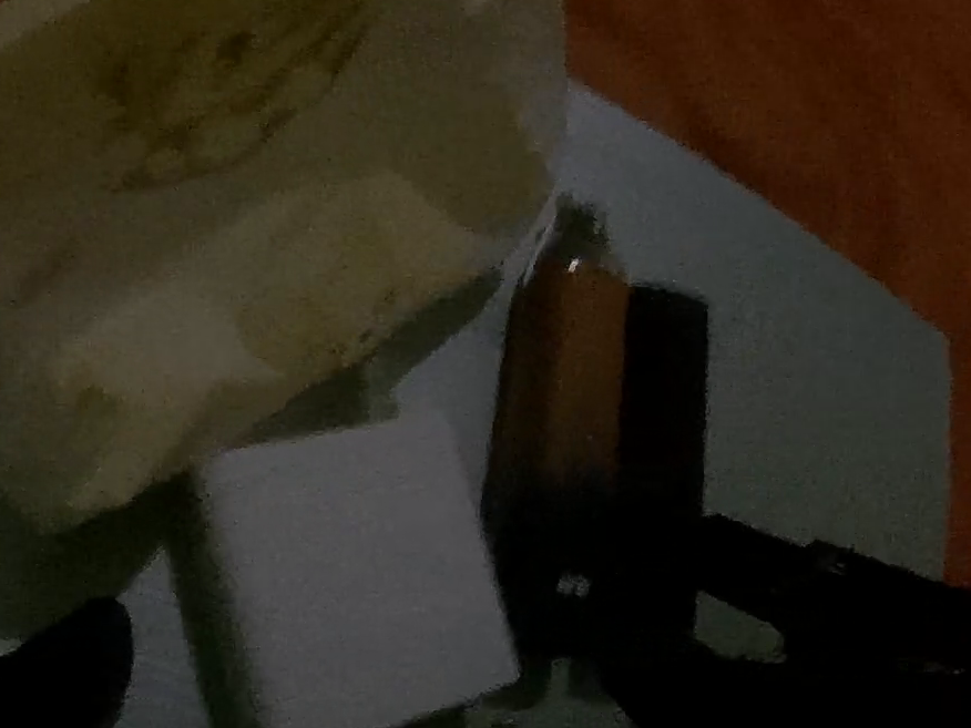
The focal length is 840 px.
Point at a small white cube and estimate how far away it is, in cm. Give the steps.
Location: (348, 546)
Endpoints: (316, 435), (395, 726)
Apparent size = √((395 − 316)² + (726 − 435)²) = 302 px
Real size ≈ 6.2 cm
Depth = focal length × real size ÷ apparent size = 840 × 6.2 ÷ 302 = 17.2 cm
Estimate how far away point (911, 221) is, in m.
0.36
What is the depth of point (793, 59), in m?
0.35
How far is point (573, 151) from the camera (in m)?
0.23
